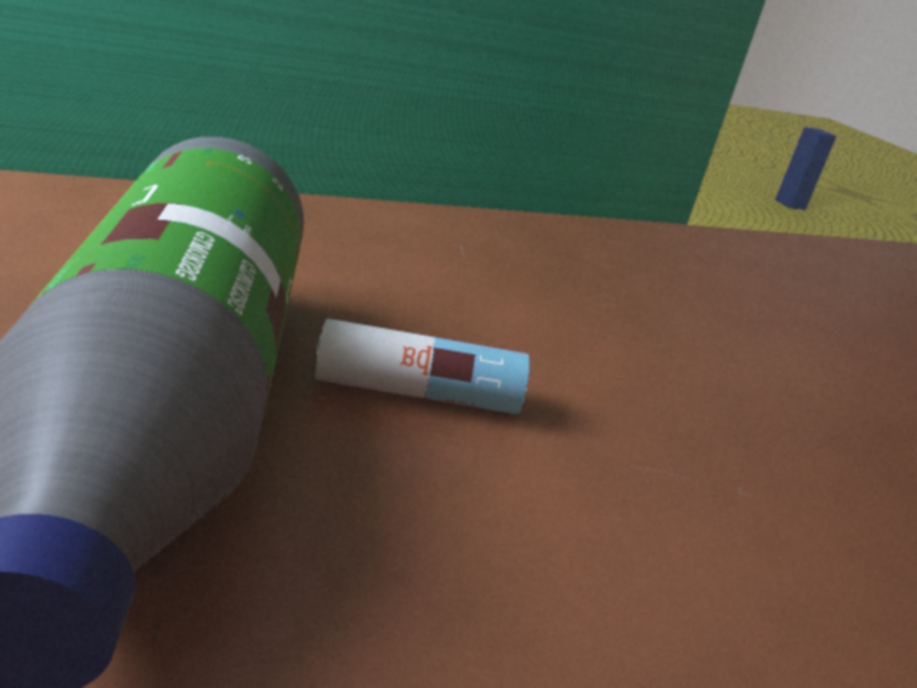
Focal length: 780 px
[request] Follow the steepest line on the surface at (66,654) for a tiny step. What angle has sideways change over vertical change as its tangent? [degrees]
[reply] About 0 degrees
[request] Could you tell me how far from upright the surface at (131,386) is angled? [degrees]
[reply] About 60 degrees
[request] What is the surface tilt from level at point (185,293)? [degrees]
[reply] About 20 degrees
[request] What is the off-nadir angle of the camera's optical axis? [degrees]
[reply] About 62 degrees
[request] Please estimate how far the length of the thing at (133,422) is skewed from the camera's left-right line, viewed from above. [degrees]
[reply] About 85 degrees
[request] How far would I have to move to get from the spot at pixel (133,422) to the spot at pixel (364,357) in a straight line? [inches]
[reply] About 4.3 inches
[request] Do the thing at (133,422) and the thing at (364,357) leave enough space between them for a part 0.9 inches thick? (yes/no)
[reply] No
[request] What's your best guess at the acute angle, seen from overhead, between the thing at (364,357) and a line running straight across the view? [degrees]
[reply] About 1 degree
